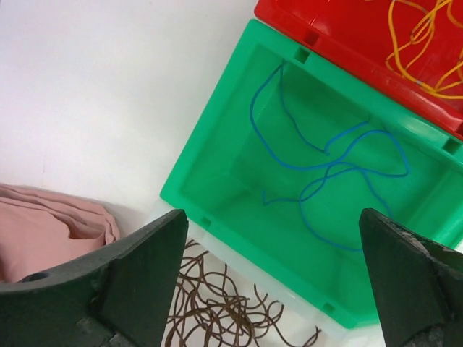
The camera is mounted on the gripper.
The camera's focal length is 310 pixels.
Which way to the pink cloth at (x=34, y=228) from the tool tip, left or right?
left
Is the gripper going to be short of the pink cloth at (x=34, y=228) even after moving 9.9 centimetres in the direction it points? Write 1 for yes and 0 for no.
0
